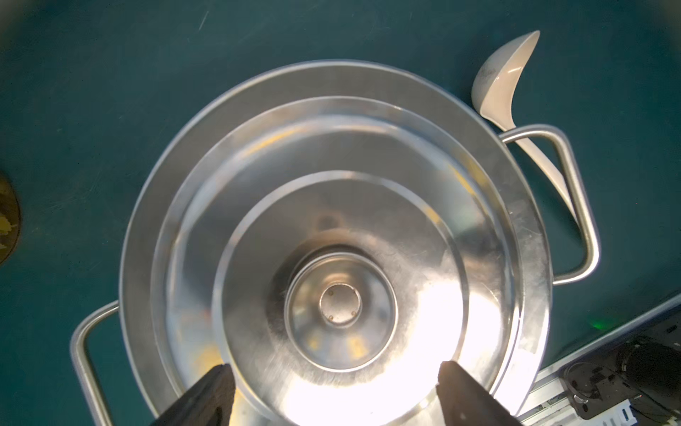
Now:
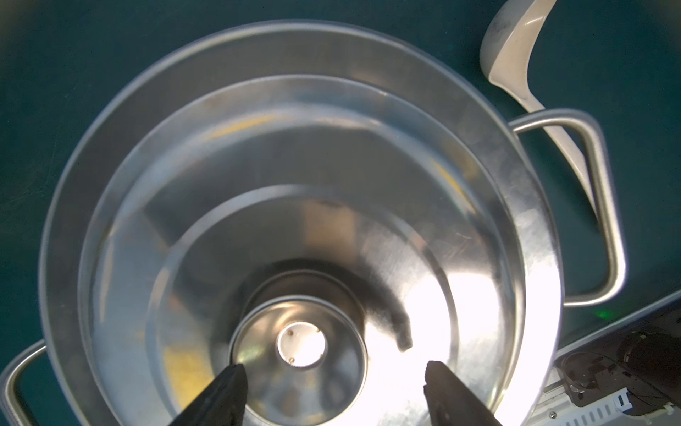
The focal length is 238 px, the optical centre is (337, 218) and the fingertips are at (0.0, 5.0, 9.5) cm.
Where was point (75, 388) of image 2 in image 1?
[135, 348]
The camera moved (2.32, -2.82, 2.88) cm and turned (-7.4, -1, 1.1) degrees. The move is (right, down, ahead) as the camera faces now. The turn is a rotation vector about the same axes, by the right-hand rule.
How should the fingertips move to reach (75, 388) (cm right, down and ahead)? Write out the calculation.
In image 1: (135, 348)
Lens distortion: small
Corrected for the turn = (135, 348) rotated by (7.4, 1, -1.1) degrees = (156, 313)
Parallax in x = 156 - 75 = 81 px
Pixels from centre = 156 - 337 = -181 px
Depth = (focal length * move right - pixels from centre * move ahead) / parallax = (238 * 2.32 - (-181) * 2.88) / 81 = (552.16 - (-521.28)) / 81 = 1073.44 / 81 = 13.3 cm
Right of the camera ≈ -14.7 cm
Down from the camera ≈ 8.9 cm
From the fingertips = (right, down, depth) - fingertips = (-14.7, 8.9, 13.3) - (0.0, 5.0, 9.5) = (-14.7, 3.9, 3.8) cm
Between the fingers? no
